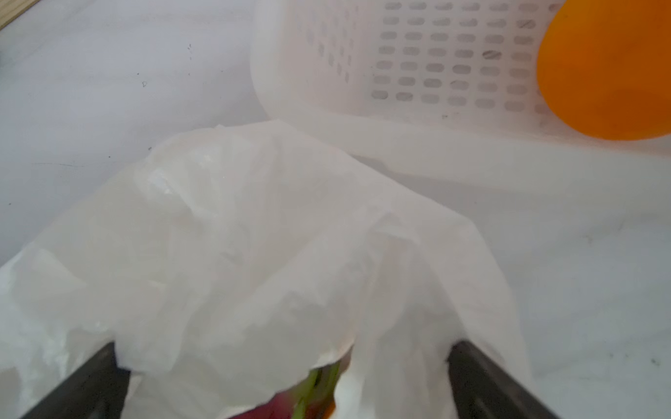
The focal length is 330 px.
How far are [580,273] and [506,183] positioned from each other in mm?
132

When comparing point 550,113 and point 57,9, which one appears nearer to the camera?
point 550,113

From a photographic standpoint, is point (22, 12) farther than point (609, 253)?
Yes

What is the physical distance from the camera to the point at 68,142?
0.258 metres

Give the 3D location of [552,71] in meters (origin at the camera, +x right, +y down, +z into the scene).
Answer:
(0.111, -0.068, 0.184)

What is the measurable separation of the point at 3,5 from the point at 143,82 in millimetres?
165

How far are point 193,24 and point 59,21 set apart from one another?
145mm

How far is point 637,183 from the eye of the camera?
11.9 cm

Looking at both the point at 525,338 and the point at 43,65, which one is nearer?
the point at 525,338

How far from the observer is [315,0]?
153 millimetres

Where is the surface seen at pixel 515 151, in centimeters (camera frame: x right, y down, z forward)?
(6.0, -1.9, 12.2)

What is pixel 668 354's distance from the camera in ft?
0.708

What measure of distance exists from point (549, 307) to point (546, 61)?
0.432ft

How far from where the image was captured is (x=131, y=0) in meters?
0.248

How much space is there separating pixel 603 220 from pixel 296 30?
0.662 ft

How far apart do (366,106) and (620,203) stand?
14.0 cm

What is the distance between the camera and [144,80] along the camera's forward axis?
0.814 feet

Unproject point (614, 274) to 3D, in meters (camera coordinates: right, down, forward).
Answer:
(0.154, 0.032, 0.217)

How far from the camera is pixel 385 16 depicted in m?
0.220

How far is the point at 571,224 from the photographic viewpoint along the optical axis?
0.717 feet

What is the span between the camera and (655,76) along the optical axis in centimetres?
15.6
